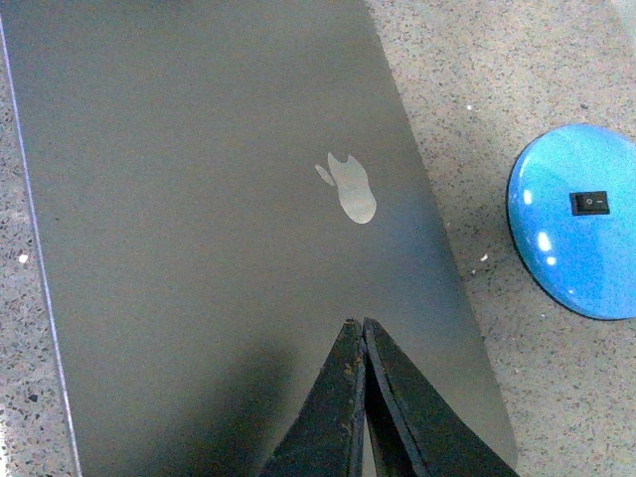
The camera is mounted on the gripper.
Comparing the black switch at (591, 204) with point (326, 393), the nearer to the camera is point (326, 393).
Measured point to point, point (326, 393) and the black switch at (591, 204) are 9.7 inches apart.
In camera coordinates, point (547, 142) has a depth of 10.8 inches.
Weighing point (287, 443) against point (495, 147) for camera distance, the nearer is point (287, 443).
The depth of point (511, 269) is 10.2 inches.
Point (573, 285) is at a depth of 9.8 inches.
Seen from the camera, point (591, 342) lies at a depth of 10.2 inches.
